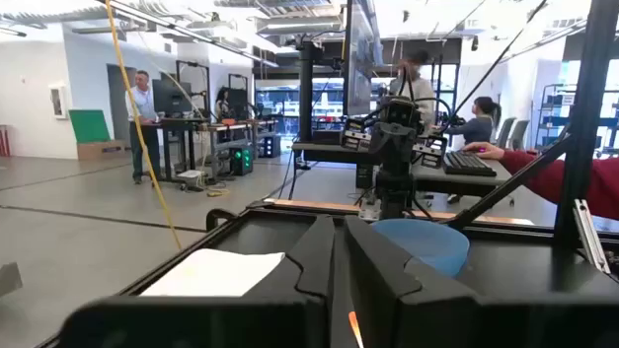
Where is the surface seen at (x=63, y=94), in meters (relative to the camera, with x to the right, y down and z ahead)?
(-4.357, -1.418, 5.643)

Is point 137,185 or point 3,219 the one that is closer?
point 3,219

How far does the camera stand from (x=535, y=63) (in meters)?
4.442

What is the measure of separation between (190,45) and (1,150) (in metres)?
4.046

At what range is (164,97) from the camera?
4.190 metres

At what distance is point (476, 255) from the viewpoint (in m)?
0.623

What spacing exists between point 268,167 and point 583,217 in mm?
4960

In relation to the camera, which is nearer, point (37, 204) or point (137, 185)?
point (37, 204)

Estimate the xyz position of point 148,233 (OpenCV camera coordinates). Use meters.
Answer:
(-1.430, 0.526, 2.831)

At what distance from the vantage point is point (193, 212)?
11.086 feet

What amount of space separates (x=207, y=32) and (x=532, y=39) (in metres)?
4.812

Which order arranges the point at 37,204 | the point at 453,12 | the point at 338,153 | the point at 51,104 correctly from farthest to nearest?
the point at 51,104
the point at 453,12
the point at 37,204
the point at 338,153

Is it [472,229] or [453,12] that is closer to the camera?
[472,229]

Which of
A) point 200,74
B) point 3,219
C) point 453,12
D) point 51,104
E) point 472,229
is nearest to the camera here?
point 472,229

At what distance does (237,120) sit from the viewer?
5033 mm

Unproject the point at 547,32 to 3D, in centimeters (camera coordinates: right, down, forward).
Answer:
(311.6, -186.3, 413.5)

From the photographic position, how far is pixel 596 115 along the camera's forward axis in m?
0.607

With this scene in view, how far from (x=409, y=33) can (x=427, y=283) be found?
17.605 ft

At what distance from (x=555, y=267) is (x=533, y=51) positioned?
16.689ft

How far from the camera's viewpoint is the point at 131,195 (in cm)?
396.1

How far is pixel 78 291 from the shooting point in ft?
6.334

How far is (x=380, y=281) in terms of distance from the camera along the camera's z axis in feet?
0.222

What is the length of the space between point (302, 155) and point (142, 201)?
122.73 inches
